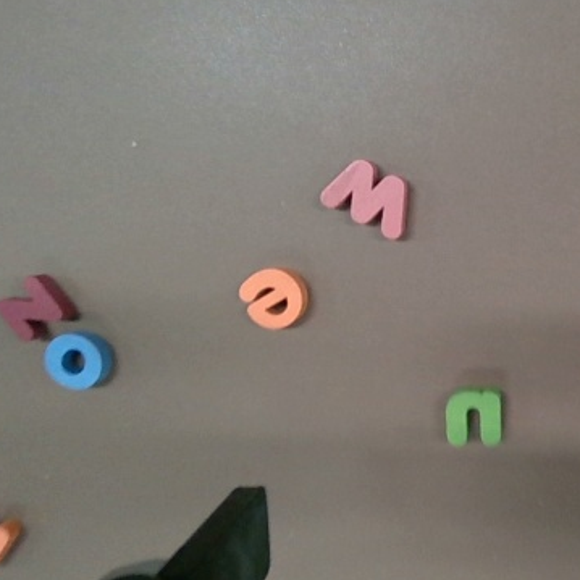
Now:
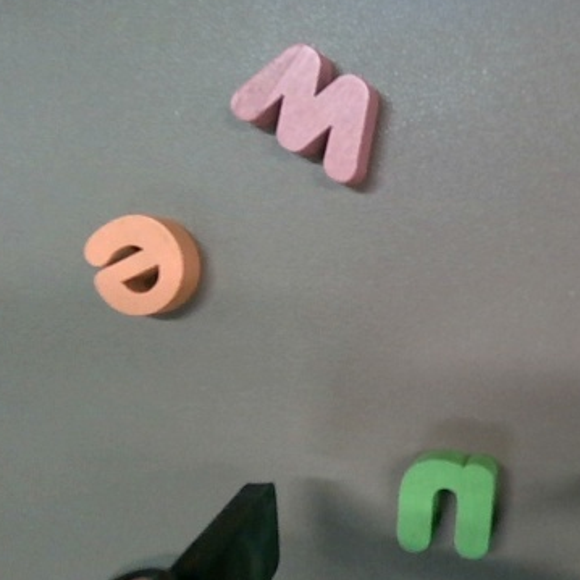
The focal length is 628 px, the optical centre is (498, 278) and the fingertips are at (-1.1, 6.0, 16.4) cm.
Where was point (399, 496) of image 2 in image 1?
[446, 415]
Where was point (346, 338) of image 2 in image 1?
[403, 328]
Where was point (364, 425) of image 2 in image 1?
[419, 377]
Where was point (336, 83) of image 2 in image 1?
[384, 180]
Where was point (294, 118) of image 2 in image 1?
[360, 204]
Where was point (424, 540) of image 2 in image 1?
[463, 438]
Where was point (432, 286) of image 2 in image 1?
[452, 293]
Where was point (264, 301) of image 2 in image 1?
[350, 311]
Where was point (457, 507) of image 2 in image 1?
[480, 417]
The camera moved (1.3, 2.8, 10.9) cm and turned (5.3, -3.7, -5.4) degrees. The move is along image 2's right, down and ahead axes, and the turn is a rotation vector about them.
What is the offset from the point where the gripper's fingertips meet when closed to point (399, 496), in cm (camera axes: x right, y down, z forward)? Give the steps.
Same point in image 1: (446, 415)
Lens distortion: small
Corrected for the turn = (446, 415) rotated by (-5.3, 3.7, 5.4) degrees = (470, 473)
Disparity in x = 470 - 399 = 71 px
Pixels from centre = 470 - 498 = -28 px
Depth = (focal length * move right - pixels from centre * move ahead) / disparity = (628 * 1.3 - (-28) * 10.9) / 71 = (816.4 - (-305.2)) / 71 = 1121.6 / 71 = 15.8 cm
Right of the camera = (x - centre x) * depth / focal length = (399 - 498) * 15.8 / 628 = -2.5 cm
Down from the camera = (y - centre y) * depth / focal length = (496 - 278) * 15.8 / 628 = 5.5 cm
Offset = (right, down, depth) - fingertips = (-2.5, 5.5, 15.8) - (-1.1, 6.0, 16.4) = (-1.4, -0.5, -0.6) cm
If I closed now, would that point be between the fingertips? yes
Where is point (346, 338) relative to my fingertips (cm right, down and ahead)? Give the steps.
Same point in image 1: (403, 328)
Lens distortion: small
Corrected for the turn = (403, 328) rotated by (-5.3, 3.7, 5.4) degrees = (436, 379)
Disparity in x = 436 - 346 = 90 px
Pixels from centre = 436 - 498 = -62 px
Depth = (focal length * move right - pixels from centre * move ahead) / disparity = (628 * 1.3 - (-62) * 10.9) / 90 = (816.4 - (-675.8)) / 90 = 1492.2 / 90 = 16.6 cm
Right of the camera = (x - centre x) * depth / focal length = (346 - 498) * 16.6 / 628 = -4.0 cm
Down from the camera = (y - centre y) * depth / focal length = (338 - 278) * 16.6 / 628 = 1.6 cm
Offset = (right, down, depth) - fingertips = (-4.0, 1.6, 16.6) - (-1.1, 6.0, 16.4) = (-2.9, -4.4, 0.2) cm
If I closed now, would that point be between the fingertips? no
